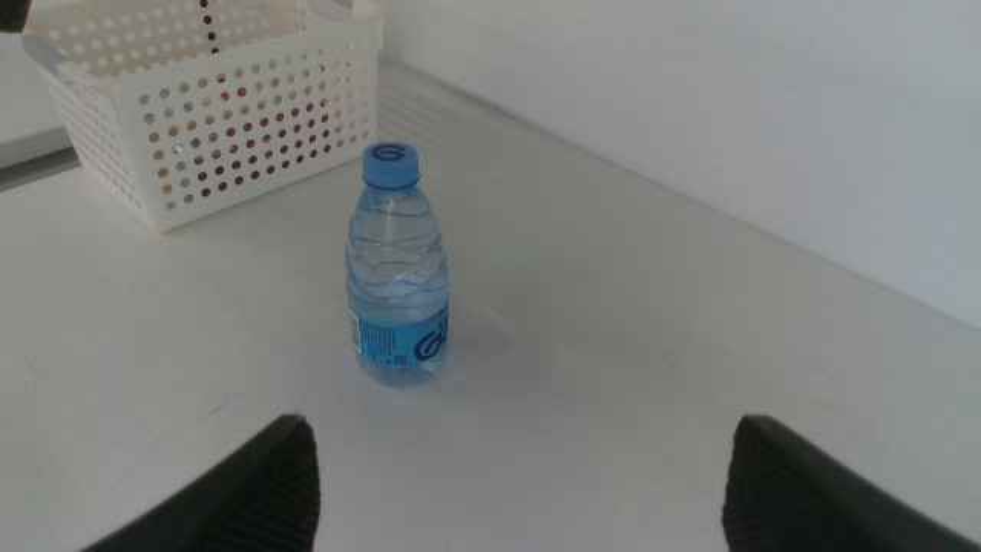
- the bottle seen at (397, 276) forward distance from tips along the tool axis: 29 centimeters
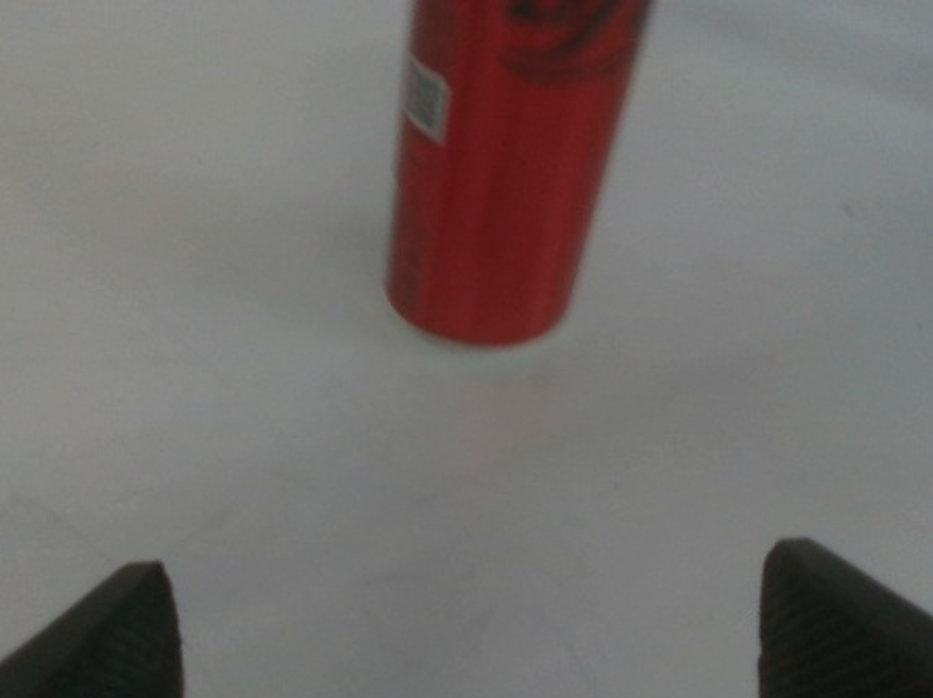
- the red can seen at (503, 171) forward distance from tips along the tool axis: 14 centimeters
